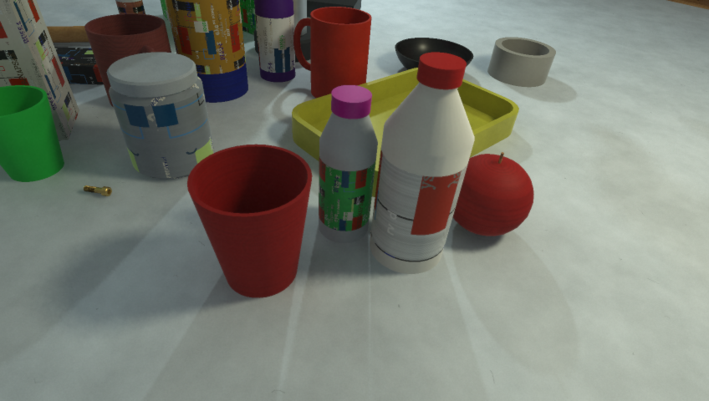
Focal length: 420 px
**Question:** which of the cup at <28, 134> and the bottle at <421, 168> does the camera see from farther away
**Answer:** the cup

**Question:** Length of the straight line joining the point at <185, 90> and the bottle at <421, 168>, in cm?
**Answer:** 24.2 centimetres

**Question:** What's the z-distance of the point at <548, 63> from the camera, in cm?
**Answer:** 65.9 centimetres

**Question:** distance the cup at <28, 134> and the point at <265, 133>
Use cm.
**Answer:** 23.1 centimetres

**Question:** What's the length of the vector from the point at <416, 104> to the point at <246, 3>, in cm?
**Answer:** 61.1 centimetres

